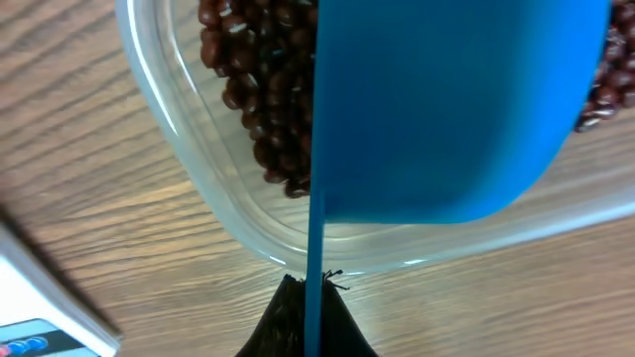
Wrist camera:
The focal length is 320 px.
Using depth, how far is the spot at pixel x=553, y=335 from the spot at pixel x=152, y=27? ~32.5 cm
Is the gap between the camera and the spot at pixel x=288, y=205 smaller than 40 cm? Yes
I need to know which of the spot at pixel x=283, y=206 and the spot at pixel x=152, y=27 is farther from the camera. The spot at pixel x=283, y=206
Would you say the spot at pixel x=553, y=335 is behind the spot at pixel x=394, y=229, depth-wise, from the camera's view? Yes
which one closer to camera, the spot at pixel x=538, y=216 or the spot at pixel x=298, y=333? The spot at pixel x=298, y=333
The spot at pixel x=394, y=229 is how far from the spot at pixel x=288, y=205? ~6.4 cm
